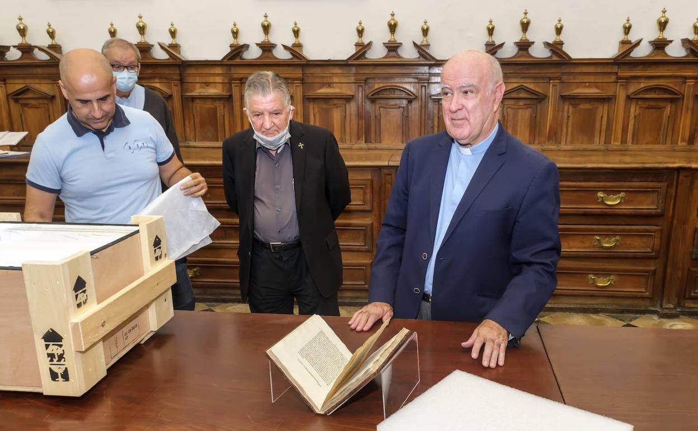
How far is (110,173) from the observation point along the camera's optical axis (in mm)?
2186

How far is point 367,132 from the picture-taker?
4836 mm

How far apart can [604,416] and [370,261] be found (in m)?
3.06

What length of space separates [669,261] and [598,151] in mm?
1116

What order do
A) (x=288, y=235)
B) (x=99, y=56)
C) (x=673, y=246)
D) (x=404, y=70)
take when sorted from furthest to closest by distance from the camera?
(x=404, y=70)
(x=673, y=246)
(x=288, y=235)
(x=99, y=56)

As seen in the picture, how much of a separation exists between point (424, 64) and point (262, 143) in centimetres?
250

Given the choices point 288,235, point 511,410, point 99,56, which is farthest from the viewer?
point 288,235

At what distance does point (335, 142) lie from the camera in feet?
9.62

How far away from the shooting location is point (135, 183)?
7.41ft

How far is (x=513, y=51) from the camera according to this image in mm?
4637

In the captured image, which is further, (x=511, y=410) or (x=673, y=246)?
(x=673, y=246)

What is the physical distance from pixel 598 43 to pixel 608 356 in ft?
12.6

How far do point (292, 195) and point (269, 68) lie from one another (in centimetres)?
243

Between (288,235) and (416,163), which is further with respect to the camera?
(288,235)

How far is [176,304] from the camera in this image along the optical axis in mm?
2781

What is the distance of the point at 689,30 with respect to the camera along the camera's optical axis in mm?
4410

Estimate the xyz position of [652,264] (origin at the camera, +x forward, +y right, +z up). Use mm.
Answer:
(4051, 2388, -385)

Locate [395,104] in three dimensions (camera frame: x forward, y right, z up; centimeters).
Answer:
(477, 43, 102)

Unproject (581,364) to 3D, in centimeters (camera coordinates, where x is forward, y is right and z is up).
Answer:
(148, 67, -43)

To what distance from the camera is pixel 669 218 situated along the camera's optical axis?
12.9 feet

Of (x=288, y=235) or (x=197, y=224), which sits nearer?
(x=197, y=224)

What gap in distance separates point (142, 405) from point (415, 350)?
0.77 metres

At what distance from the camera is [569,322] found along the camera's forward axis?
4.03 metres
